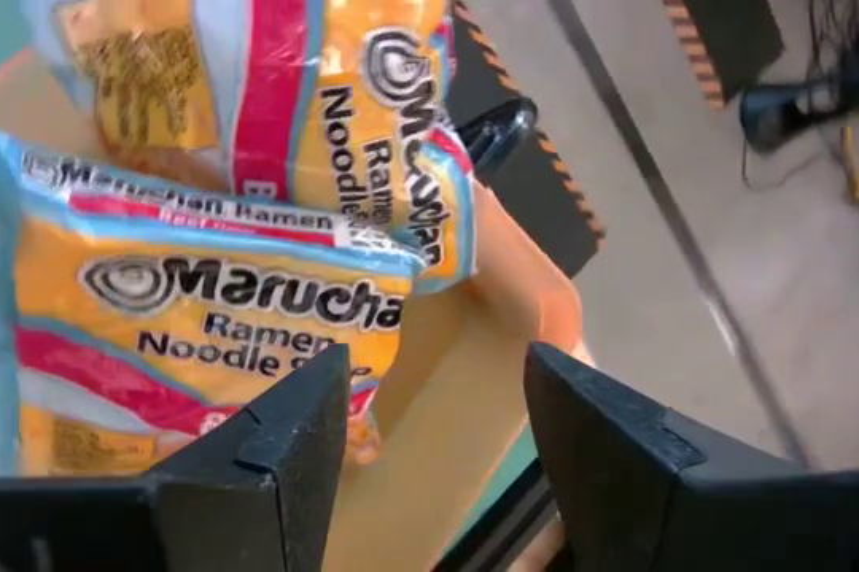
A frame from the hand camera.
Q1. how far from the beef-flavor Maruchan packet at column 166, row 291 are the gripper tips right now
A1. Distance is 81mm.

